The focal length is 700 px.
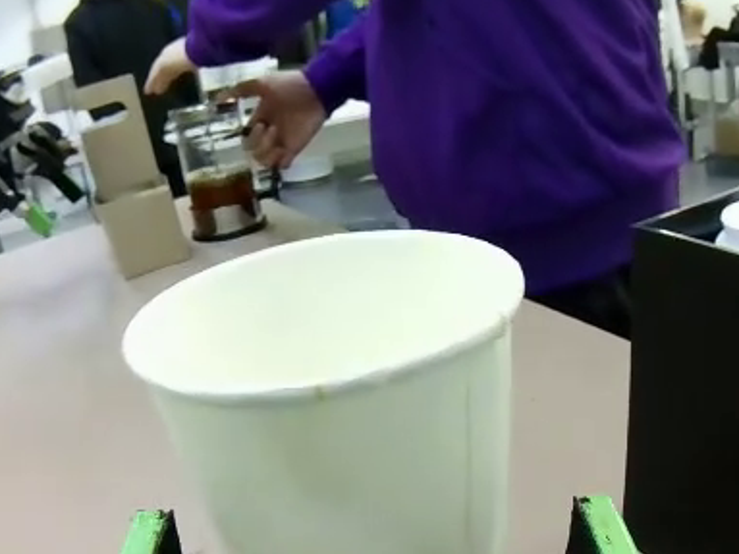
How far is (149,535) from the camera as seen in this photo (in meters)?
0.120

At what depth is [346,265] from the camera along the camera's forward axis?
0.628 ft

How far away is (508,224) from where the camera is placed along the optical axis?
632 mm

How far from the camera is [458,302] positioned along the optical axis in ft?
0.561

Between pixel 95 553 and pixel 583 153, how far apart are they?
1.615ft

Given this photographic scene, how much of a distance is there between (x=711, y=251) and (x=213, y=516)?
168 millimetres

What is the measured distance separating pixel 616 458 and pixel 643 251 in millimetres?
151

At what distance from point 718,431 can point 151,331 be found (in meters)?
0.189

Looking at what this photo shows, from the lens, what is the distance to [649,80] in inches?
23.63

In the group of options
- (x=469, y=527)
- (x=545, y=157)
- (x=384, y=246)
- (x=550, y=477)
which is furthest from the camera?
(x=545, y=157)

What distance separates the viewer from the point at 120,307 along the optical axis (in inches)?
26.71

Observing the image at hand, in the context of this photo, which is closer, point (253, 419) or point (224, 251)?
point (253, 419)

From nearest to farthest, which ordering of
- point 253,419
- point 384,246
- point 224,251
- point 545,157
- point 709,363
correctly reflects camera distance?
point 253,419
point 384,246
point 709,363
point 545,157
point 224,251

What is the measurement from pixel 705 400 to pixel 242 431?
174 millimetres

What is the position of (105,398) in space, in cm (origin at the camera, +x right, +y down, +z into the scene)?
(-19.7, 8.9, 49.3)

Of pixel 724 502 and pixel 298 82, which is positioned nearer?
pixel 724 502

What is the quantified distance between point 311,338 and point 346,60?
0.747 metres

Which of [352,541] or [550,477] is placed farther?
[550,477]

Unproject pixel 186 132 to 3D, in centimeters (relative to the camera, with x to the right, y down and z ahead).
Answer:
(-23.0, -18.6, 86.0)

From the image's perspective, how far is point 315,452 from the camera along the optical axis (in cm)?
12.2

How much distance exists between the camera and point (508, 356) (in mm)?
142

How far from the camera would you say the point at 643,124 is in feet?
1.957

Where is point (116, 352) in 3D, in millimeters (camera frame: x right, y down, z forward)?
(-216, 62, 572)
